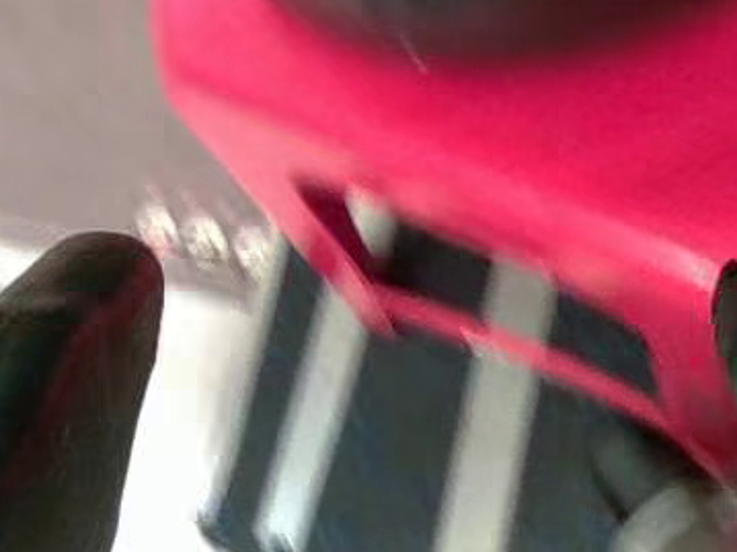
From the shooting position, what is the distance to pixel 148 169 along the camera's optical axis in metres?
0.817

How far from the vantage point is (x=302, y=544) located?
0.665 metres

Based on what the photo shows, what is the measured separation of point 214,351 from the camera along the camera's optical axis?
2.592ft

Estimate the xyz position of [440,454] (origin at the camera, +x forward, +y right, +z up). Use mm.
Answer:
(638, 53, -131)

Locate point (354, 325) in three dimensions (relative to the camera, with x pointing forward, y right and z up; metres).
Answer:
(0.667, -0.011, -0.037)

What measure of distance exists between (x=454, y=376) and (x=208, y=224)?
0.295 metres

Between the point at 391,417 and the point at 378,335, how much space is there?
0.063 m

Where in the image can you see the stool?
(608, 173)

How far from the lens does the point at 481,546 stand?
621 millimetres

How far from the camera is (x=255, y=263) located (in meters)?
0.779

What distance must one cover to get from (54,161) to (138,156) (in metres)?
0.105

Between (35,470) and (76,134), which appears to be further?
(76,134)

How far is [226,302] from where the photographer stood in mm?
787

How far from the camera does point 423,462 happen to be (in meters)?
0.643

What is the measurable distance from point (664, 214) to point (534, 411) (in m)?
0.417

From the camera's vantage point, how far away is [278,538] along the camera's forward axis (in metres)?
0.675
